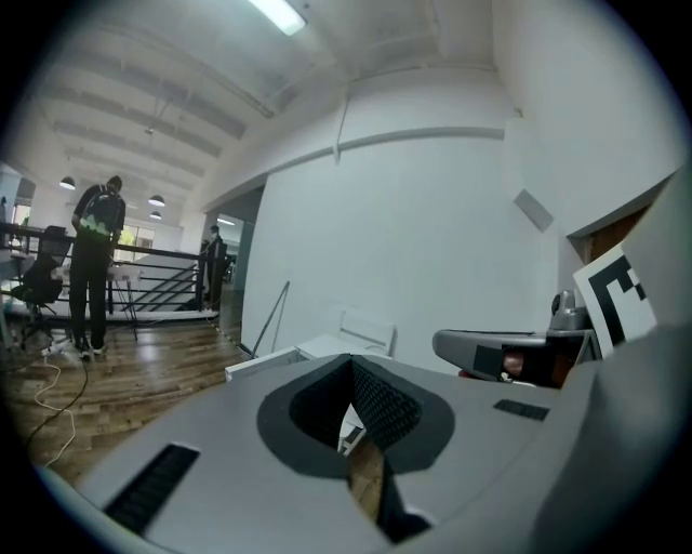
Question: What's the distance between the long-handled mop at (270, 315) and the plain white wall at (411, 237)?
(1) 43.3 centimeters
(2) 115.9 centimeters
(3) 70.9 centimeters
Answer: 2

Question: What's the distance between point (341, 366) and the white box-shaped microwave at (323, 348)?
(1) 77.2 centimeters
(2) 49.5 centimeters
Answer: 1

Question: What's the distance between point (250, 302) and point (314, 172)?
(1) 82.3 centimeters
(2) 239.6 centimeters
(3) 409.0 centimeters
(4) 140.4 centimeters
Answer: 4

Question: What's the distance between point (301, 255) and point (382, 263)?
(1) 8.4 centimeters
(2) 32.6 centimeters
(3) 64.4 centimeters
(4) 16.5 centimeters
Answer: 3

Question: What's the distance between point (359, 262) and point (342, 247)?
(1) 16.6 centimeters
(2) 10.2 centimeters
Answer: 1

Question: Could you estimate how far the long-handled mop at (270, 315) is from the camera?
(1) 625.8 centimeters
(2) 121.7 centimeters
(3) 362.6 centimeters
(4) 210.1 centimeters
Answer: 2

